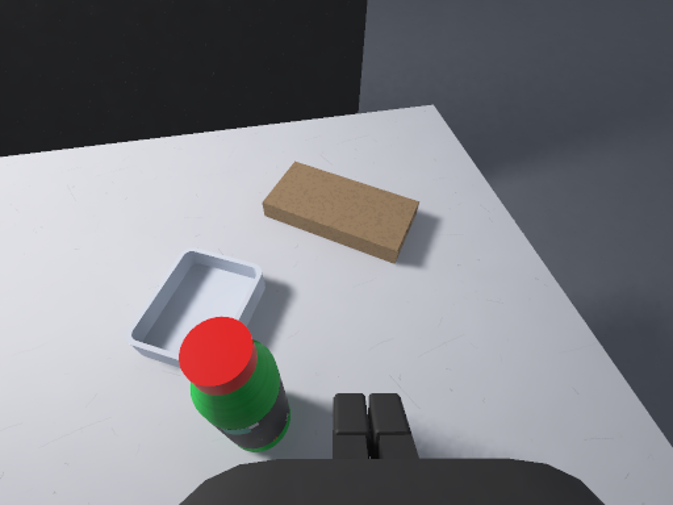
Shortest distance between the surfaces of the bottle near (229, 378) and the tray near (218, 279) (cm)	2.1
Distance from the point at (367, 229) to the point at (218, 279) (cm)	13.6
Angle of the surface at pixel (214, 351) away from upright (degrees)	90
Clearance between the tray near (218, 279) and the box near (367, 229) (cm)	6.4
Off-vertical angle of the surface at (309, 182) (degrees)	90
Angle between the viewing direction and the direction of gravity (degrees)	36
